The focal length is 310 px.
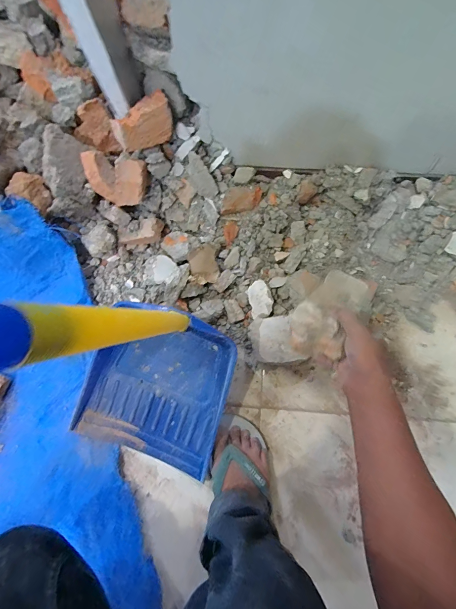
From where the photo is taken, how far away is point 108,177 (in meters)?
0.541

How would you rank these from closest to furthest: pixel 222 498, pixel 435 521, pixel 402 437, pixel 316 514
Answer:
pixel 435 521 → pixel 402 437 → pixel 222 498 → pixel 316 514

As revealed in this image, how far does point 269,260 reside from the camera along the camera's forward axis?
64.7cm

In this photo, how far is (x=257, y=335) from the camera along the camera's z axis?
1.882 feet

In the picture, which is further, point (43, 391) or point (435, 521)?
point (43, 391)

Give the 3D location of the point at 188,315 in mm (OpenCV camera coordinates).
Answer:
(-66, 19, 517)

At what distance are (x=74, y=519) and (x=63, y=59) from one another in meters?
0.821

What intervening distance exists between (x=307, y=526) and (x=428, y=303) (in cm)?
48.7

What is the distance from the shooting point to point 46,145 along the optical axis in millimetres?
544

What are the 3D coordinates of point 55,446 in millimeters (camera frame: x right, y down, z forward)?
(-336, 277, 603)

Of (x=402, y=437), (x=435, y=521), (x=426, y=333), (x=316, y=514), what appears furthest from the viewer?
(x=426, y=333)

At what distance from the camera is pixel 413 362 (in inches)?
24.12

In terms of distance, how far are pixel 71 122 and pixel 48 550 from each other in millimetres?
672

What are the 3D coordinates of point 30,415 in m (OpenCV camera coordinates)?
(-0.392, 0.220, 0.615)

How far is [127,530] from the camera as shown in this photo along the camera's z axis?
57.1 cm

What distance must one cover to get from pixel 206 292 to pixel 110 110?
1.199 ft

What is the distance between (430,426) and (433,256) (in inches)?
13.17

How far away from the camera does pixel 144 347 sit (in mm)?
596

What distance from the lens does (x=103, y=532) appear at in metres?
0.574

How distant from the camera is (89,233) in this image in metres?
0.627

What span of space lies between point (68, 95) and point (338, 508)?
0.864m

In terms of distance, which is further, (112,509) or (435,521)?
(112,509)

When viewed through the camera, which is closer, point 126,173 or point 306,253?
point 126,173
